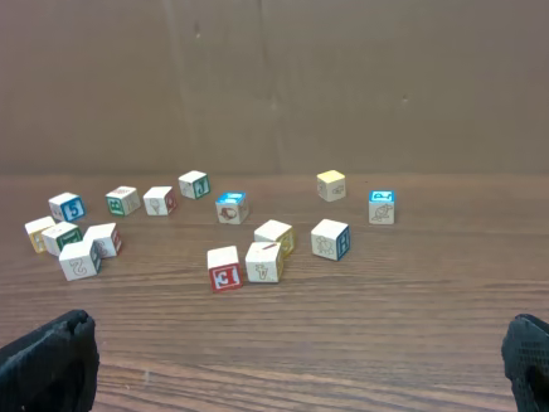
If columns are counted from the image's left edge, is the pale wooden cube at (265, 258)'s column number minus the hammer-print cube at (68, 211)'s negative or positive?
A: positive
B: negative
A
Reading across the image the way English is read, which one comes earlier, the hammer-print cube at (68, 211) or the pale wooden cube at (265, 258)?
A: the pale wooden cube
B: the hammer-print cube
B
